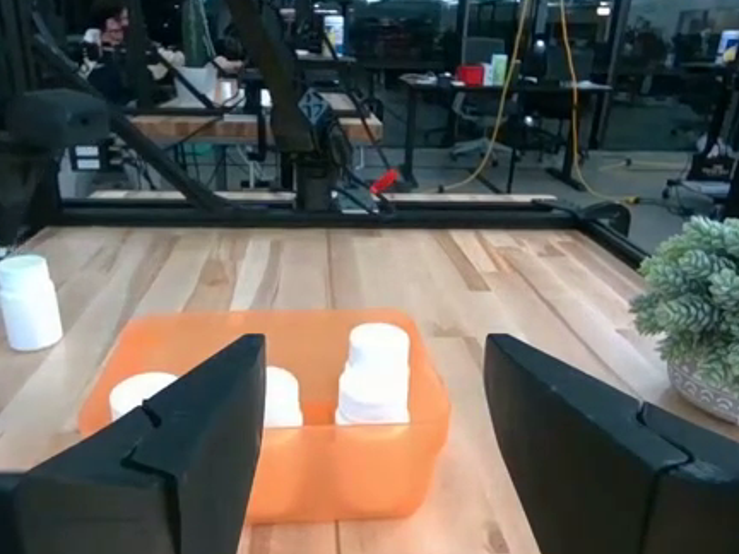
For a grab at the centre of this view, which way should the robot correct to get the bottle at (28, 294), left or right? left
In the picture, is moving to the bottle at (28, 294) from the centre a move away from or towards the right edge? away from
